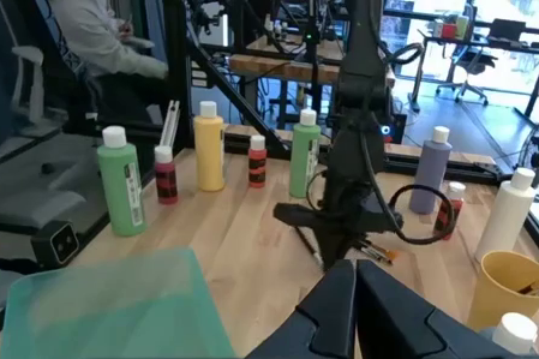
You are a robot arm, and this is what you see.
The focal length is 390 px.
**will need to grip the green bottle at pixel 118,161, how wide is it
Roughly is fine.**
0.05 meters.

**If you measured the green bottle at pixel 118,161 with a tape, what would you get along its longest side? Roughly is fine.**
0.16 meters.

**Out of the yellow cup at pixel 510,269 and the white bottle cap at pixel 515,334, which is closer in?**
The white bottle cap.

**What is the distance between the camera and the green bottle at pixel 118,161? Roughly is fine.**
0.54 meters.

